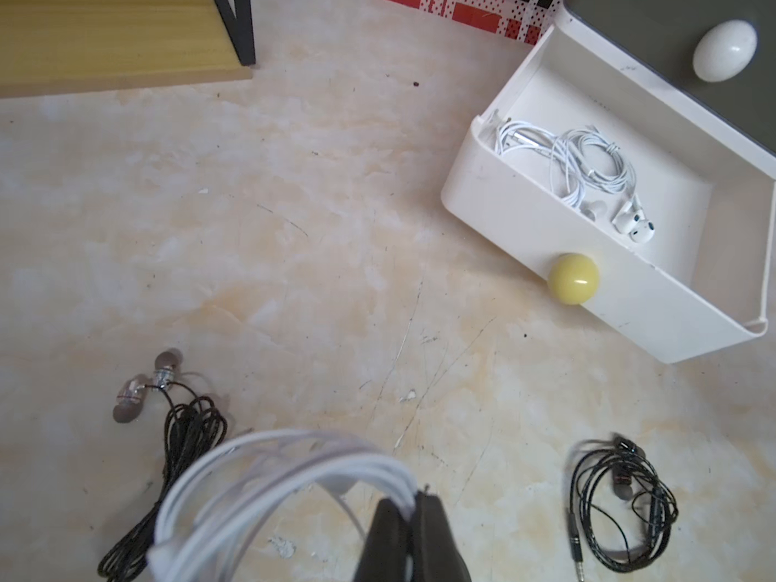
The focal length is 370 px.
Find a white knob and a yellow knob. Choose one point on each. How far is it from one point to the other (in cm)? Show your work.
White knob: pixel (724, 51), depth ~ 21.1 cm
Yellow knob: pixel (574, 273), depth ~ 21.6 cm
Offset across the image ~ 14.5 cm
Depth offset = 21.6 - 21.1 = 0.5 cm
Distance = sqrt(offset across the image**2 + depth offset**2) = sqrt(14.5**2 + 0.5**2) = 14.5 cm
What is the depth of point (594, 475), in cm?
27.7
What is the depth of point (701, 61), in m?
0.222
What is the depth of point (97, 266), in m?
0.253
